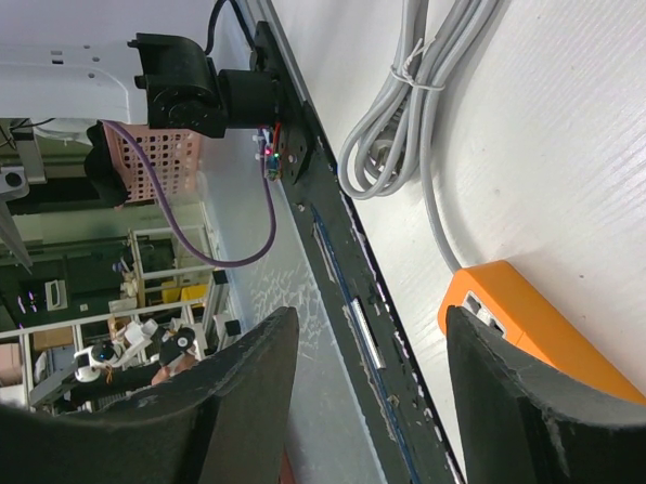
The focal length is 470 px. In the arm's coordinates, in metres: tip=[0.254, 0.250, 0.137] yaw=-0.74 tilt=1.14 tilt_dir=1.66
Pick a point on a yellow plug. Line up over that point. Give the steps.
Yellow plug: at (490, 289)
Going straight down, the gripper lands at: (610, 263)
Offset right in the image: about -0.051 m
Offset up in the image: about -0.022 m
Image right, in the arm's axes = (cos(yaw), sin(yaw)) = (cos(-0.74), sin(-0.74)) = (0.738, -0.674)
Image up, in the arm's axes = (-sin(yaw), cos(yaw)) = (0.674, 0.738)
Move = offset right * image right + offset up * image up = -0.051 * (0.738, -0.674) + (-0.022) * (0.674, 0.738) = (-0.052, 0.018) m
Goal = tip + move = (0.254, 0.250) + (-0.052, 0.018) = (0.202, 0.268) m
Distance to move = sqrt((-0.052)^2 + 0.018^2) = 0.055 m
Lined up before moving (within 0.02 m)? 0.055 >= 0.02, so no
